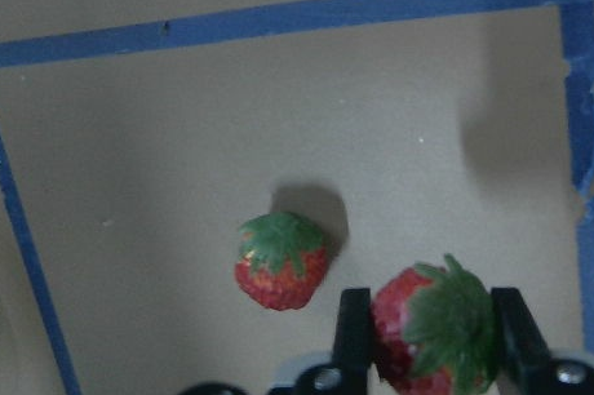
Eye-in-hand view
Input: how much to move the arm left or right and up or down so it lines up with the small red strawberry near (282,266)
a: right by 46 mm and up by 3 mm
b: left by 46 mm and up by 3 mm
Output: b
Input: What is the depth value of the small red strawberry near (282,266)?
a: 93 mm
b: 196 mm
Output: b
